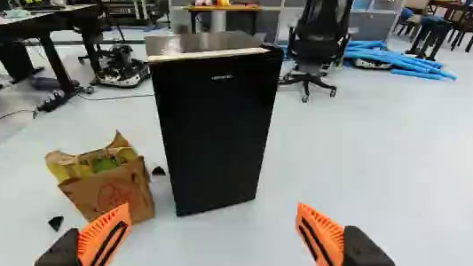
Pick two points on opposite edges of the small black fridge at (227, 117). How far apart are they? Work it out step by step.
Real size ≈ 45.1 cm
Edges: (160, 127), (272, 111)
Size in the image = √((272 − 160)² + (127 − 111)²) = 113 px
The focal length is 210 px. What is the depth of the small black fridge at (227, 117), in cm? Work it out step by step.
Distance = focal length × real size / size in the image = 210 × 45.1 / 113 = 83.8 cm
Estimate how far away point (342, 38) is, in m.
2.014
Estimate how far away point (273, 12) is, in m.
3.048
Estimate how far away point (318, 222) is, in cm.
14.8
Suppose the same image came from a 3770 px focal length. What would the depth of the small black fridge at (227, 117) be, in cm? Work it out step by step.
Distance = focal length × real size / size in the image = 3770 × 45.1 / 113 = 1504.7 cm
